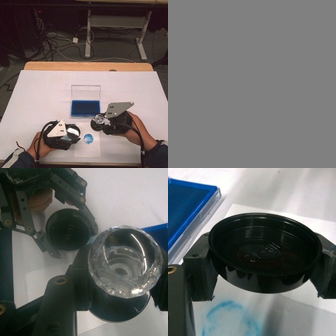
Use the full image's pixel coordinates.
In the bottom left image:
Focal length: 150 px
What's the camera's distance to point (154, 273)? Answer in a sentence.
Answer: Its depth is about 7.6 centimetres.
What's the distance from my viewpoint to point (52, 251)? Tell me briefly.
Answer: Depth: 18.6 centimetres.
Find the distance between point (154, 273) and point (51, 242). Tell me briefly.
Answer: Somewhere around 13.0 centimetres.
How much greater is the camera distance to point (65, 264) than to point (21, 184)? Tell me briefly.
Answer: 6.4 centimetres farther.
Give me the range from the camera to point (2, 267). Tell me briefly.
Answer: Approximately 27.1 centimetres.
